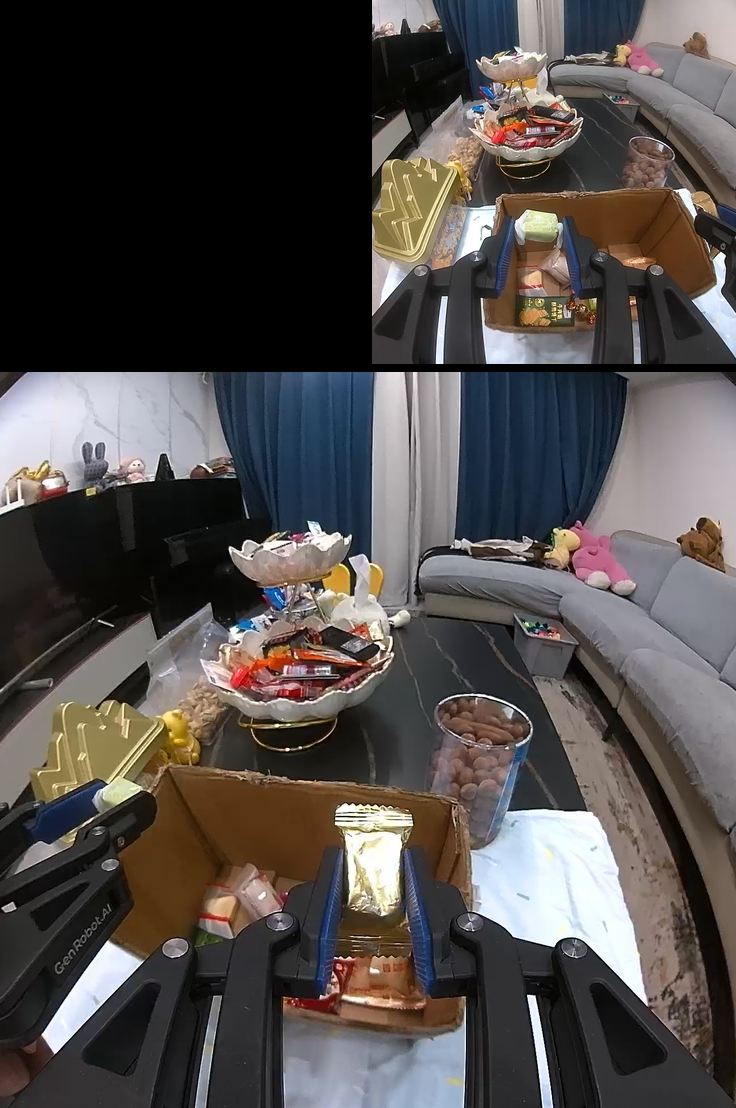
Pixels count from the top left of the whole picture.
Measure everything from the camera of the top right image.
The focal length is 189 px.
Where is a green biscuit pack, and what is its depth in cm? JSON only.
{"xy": [544, 315], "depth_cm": 21.1}
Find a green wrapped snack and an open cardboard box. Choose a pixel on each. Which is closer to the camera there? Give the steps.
Green wrapped snack: pixel (538, 226), depth: about 11.5 cm
Open cardboard box: pixel (690, 256), depth: about 15.8 cm
Depths: 11.5 < 15.8
Answer: green wrapped snack
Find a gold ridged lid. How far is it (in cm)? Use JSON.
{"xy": [411, 207], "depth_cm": 23.2}
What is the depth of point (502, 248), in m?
0.086
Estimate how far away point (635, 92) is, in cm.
140.2
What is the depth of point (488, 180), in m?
0.475
